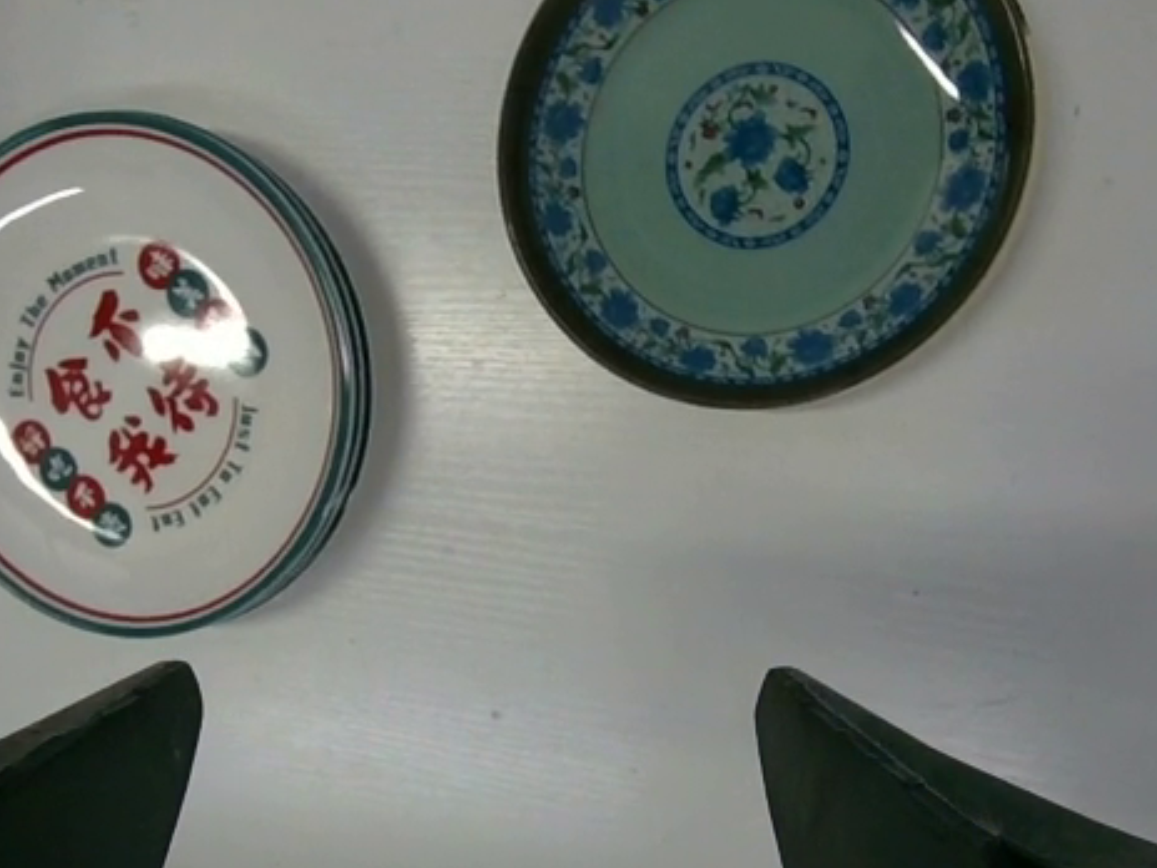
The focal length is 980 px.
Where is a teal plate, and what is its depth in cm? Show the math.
Position in the image: (764, 168)
Edges: (502, 188), (1023, 188)
Apparent span = 1023 - 502 = 521 px
Actual span ~ 15.1 cm
Distance from the camera = focal length * actual span / apparent span = 980 * 15.1 / 521 = 28.4 cm
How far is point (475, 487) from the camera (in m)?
0.343
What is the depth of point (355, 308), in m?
0.324
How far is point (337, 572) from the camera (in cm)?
36.1
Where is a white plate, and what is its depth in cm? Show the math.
Position in the image: (125, 342)
Edges: (44, 126), (208, 618)
Apparent span = sqrt((208 - 44)**2 + (618 - 126)**2) = 519 px
Actual span ~ 17.7 cm
Distance from the camera = focal length * actual span / apparent span = 980 * 17.7 / 519 = 33.4 cm
